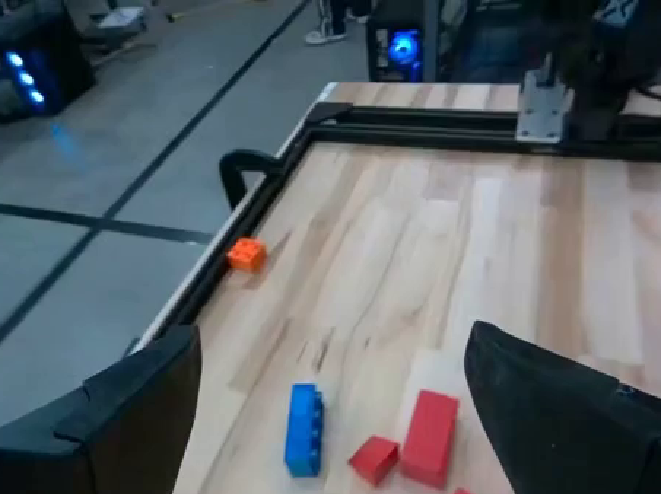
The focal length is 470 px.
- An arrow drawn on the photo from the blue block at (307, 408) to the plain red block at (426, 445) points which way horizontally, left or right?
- right
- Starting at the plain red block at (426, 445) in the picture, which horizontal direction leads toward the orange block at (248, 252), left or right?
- left
